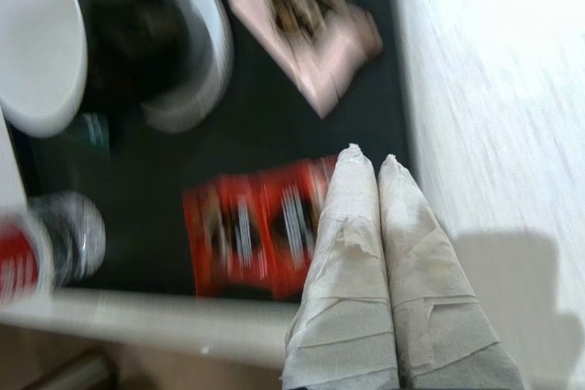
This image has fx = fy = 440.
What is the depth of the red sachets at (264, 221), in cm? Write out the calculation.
Actual size ≈ 8.7 cm
Opposite edges: (257, 172), (276, 299)
Size in pixels = √((276 − 257)² + (299 − 172)²) = 128 px
Depth = focal length × actual size / size in pixels = 440 × 8.7 / 128 = 29.9 cm
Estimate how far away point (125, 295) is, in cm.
38.4
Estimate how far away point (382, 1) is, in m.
0.224
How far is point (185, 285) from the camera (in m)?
0.346
